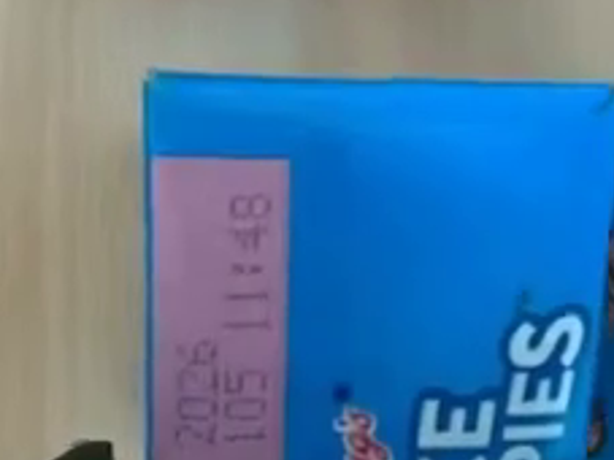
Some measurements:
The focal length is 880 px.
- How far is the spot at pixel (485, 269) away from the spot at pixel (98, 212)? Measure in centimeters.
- 12.6 cm
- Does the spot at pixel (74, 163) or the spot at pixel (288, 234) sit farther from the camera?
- The spot at pixel (74, 163)
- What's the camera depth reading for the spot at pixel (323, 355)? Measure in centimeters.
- 7.6 cm
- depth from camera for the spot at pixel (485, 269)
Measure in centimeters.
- 7.6 cm
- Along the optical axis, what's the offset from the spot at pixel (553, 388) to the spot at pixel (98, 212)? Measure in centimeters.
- 10.8 cm
